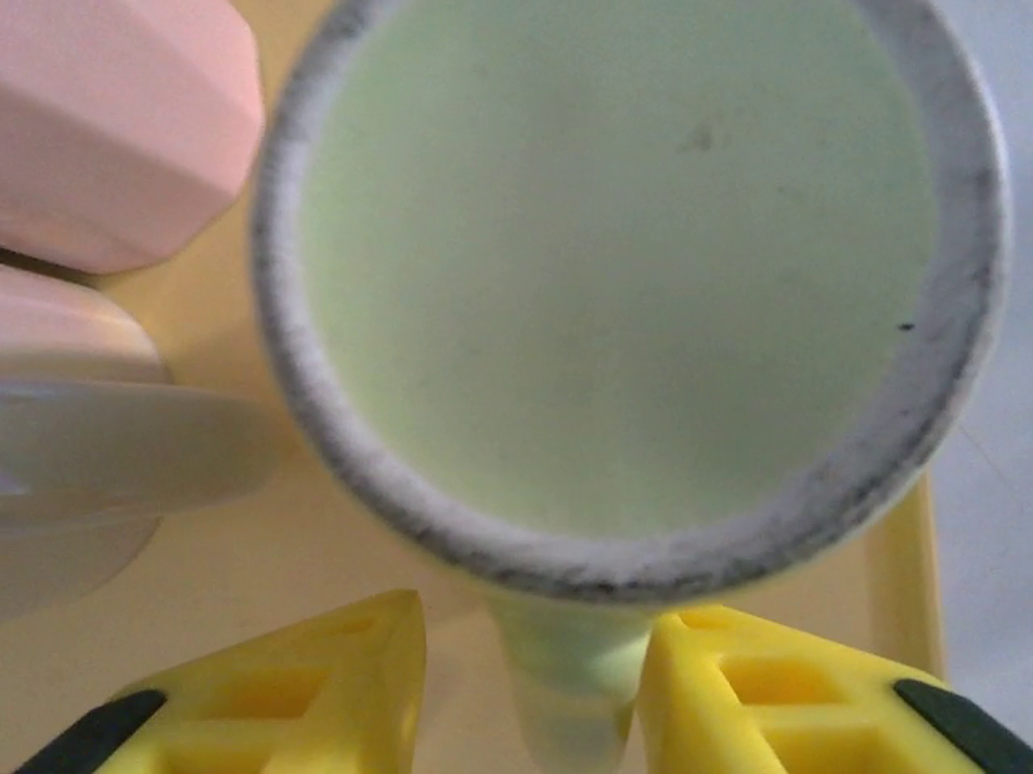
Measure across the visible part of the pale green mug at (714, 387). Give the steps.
True size ~ 5.1 cm
Edge pixels: (284, 387), (964, 387)
Apparent size = 964 - 284 = 680 px
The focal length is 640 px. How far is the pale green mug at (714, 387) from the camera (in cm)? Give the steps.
Distance = focal length * true size / apparent size = 640 * 5.1 / 680 = 4.8 cm
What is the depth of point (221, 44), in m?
0.143
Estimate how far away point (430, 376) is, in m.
0.051
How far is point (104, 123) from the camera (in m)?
0.117
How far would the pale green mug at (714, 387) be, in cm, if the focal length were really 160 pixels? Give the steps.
Distance = focal length * true size / apparent size = 160 * 5.1 / 680 = 1.2 cm
